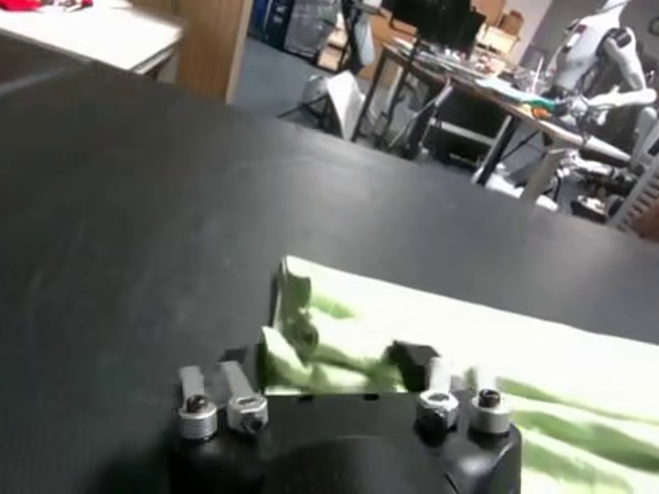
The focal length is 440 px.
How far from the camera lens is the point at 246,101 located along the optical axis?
3520 mm

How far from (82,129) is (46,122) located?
28 millimetres

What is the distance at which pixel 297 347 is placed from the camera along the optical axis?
0.23 m

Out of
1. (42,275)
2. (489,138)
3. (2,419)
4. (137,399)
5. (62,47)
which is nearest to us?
(2,419)

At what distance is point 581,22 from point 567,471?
301.0cm

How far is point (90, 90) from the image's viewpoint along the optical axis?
0.45 metres

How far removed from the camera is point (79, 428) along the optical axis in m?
0.17

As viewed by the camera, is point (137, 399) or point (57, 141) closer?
point (137, 399)

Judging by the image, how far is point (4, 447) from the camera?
0.15 meters

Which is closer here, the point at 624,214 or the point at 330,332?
the point at 330,332

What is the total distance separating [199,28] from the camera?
3.421ft

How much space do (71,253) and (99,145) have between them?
154mm

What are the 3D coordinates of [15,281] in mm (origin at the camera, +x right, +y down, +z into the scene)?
(-157, 17, 213)

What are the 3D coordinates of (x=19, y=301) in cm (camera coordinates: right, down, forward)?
(-14.8, 2.6, 20.4)

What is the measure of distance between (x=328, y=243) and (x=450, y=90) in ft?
6.66

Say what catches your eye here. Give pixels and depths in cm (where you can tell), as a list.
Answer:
- black table (57, 228): 25.8 cm
- green T-shirt (512, 369)

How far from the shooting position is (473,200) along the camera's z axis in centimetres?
57.8

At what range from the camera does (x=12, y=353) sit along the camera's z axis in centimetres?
18.0
